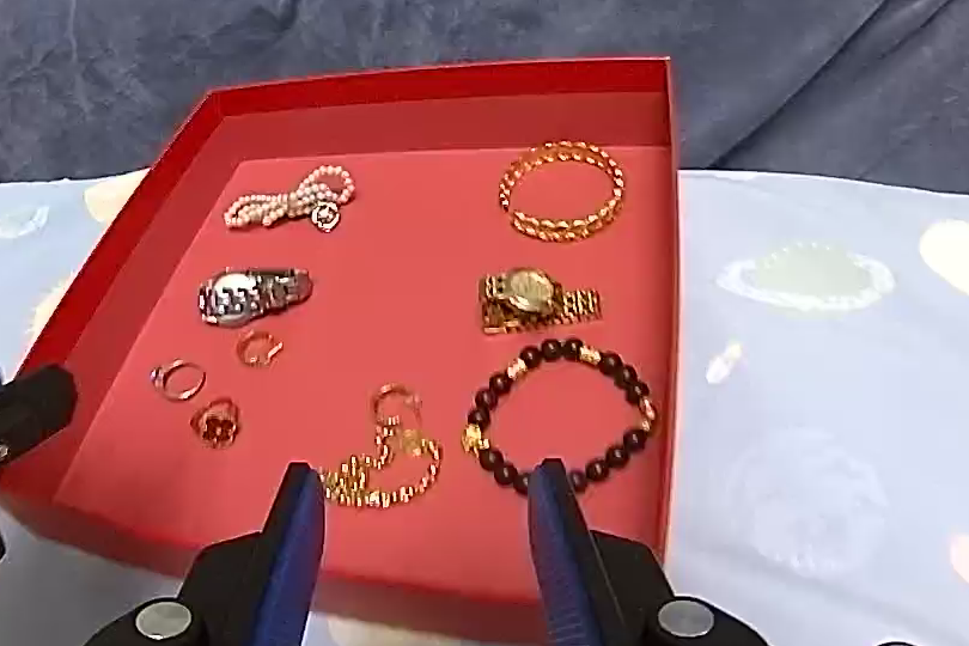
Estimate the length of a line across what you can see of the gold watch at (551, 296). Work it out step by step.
True size ≈ 4.6 cm
Opposite edges: (481, 303), (596, 293)
Size in pixels = √((596 − 481)² + (303 − 293)²) = 115 px
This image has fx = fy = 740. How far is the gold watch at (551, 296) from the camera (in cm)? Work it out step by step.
Depth = focal length × true size / size in pixels = 740 × 4.6 / 115 = 29.6 cm
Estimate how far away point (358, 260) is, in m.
0.332
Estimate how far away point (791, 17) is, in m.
0.608
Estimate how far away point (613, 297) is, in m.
0.283
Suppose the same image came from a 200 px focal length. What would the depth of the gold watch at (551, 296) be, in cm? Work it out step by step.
Depth = focal length × true size / size in pixels = 200 × 4.6 / 115 = 8.0 cm
